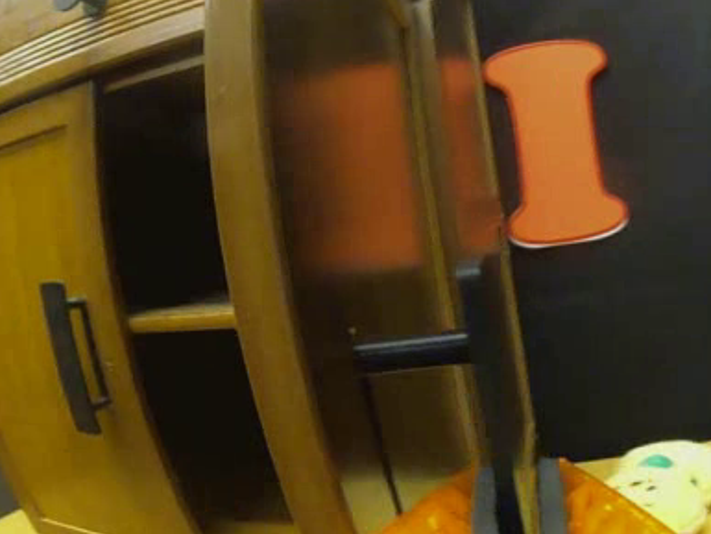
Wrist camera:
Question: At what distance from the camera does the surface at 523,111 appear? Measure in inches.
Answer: I'd say 26 in.

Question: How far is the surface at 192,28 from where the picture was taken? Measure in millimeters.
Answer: Estimated at 316 mm.

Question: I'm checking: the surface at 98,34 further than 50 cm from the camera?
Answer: No.

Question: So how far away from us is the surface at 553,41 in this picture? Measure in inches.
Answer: About 25 in from the camera.

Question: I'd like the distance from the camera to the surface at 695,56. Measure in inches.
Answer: I'd estimate 23 in.

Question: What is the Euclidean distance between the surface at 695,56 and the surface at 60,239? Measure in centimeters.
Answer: That's roughly 74 cm.

